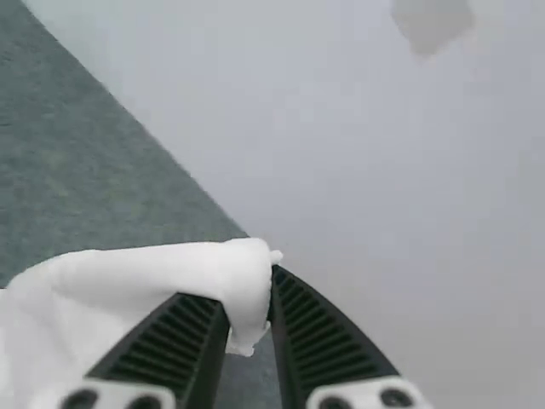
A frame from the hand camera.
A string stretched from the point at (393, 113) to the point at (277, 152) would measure 15 cm.
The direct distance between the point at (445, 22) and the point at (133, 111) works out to 40 cm.
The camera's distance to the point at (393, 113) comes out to 44 cm.
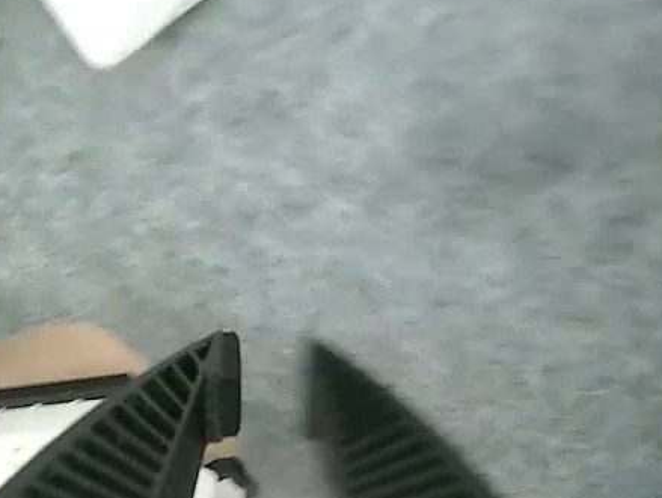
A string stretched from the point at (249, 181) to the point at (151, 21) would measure 5 cm.
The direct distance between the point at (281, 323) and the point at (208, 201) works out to 5 cm.
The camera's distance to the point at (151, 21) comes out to 18 cm.
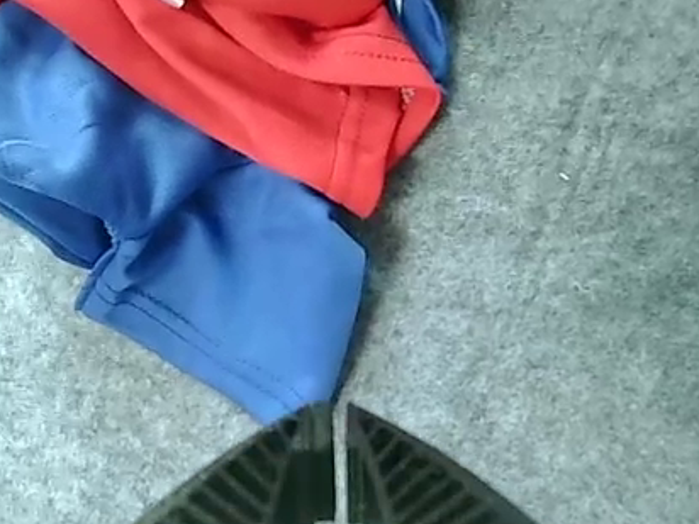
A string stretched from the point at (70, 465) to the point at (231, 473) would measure 21 cm.
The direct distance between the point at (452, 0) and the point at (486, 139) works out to 5 cm.
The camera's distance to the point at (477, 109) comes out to 25 cm.
